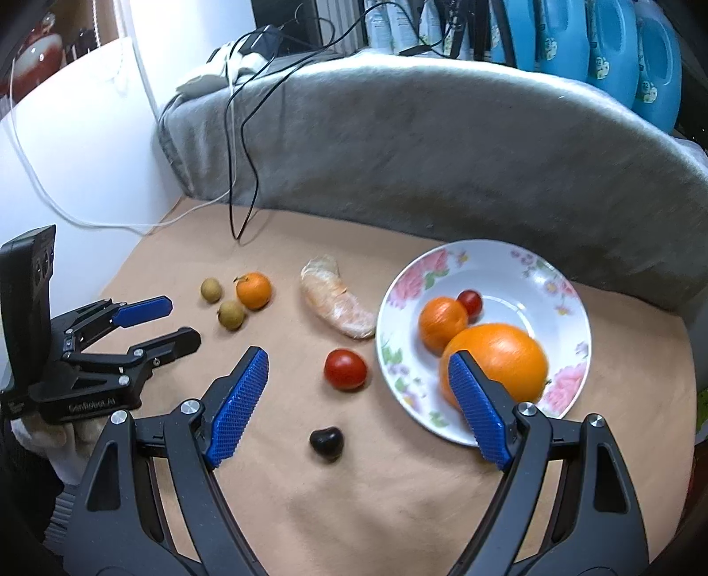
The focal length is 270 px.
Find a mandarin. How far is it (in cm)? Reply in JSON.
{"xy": [253, 290], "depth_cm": 24.7}
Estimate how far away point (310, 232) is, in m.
0.326
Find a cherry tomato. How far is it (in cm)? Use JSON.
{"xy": [471, 301], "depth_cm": 20.6}
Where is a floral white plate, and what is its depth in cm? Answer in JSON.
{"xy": [557, 275], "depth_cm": 19.4}
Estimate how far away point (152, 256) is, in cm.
35.2
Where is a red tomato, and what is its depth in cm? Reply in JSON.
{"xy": [345, 368], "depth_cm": 18.7}
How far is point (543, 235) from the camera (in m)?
0.217
